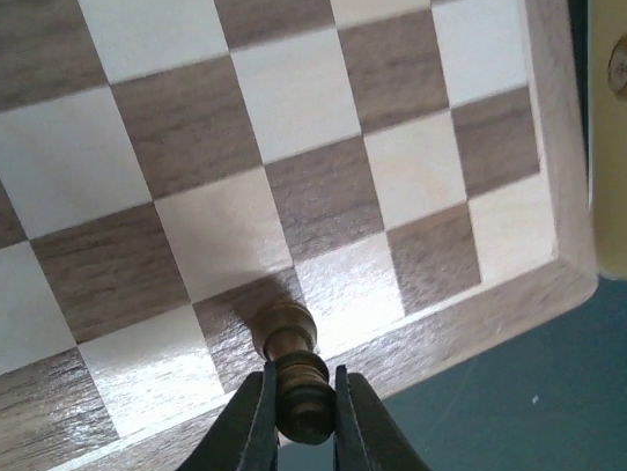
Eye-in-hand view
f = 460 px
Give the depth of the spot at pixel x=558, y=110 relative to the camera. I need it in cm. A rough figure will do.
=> 15 cm
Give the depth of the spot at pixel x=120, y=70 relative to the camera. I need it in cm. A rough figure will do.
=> 11 cm
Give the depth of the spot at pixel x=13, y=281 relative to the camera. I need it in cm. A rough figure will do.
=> 11 cm
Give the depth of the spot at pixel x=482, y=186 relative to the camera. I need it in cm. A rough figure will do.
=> 15 cm
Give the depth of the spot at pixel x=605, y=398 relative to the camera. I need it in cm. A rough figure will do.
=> 22 cm
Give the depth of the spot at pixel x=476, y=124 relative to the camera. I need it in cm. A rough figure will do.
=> 14 cm
